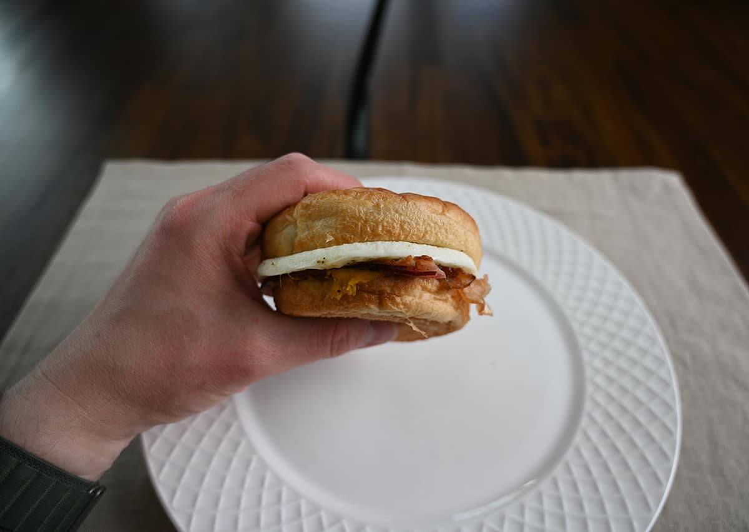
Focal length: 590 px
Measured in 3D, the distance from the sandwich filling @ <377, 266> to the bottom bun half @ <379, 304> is 1.7cm.
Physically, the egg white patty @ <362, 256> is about 8.9cm in length.
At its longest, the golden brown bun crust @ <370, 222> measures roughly 8.9cm.
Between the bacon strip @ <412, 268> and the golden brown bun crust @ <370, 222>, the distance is 2.7cm.
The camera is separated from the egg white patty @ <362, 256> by 24.8cm.
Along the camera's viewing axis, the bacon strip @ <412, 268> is 25.3cm out.
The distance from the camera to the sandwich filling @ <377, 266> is 25.6cm.
